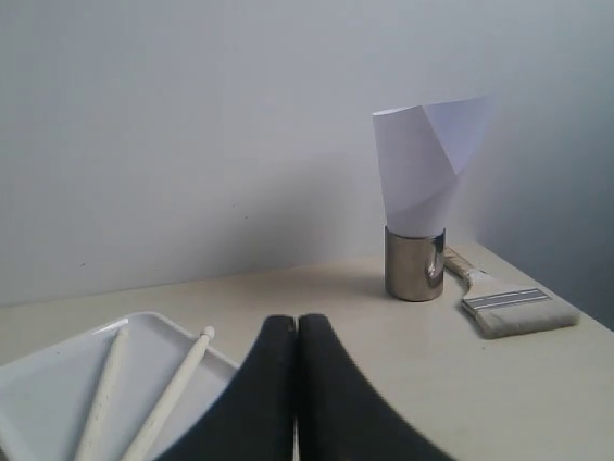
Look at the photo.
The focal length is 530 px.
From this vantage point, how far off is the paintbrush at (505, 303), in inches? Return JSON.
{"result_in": 23.4}

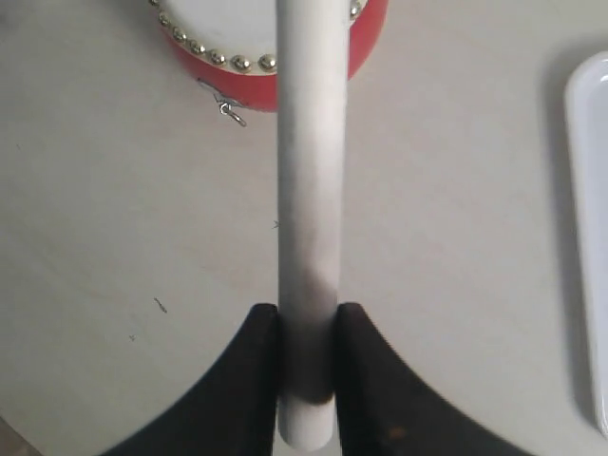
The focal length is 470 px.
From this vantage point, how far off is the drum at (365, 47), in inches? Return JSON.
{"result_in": 10.9}

